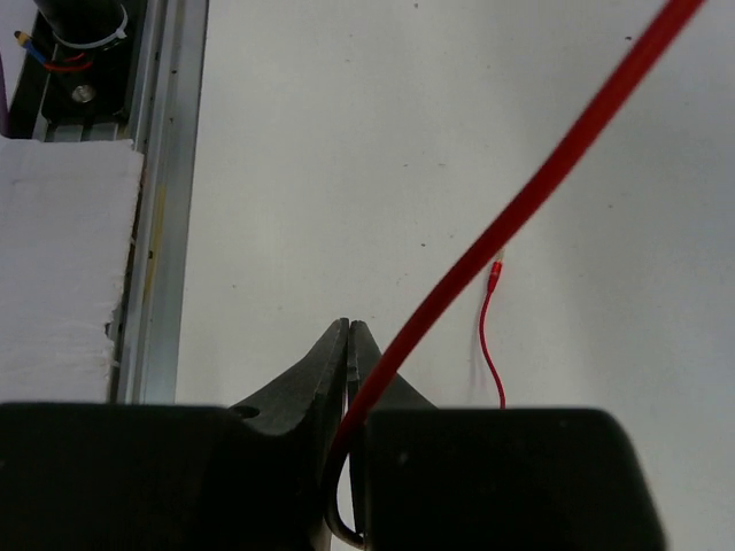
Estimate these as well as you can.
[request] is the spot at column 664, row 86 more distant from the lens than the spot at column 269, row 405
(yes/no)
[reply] yes
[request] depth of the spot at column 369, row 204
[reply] ~35.5 cm
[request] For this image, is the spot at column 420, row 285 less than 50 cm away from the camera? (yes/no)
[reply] yes
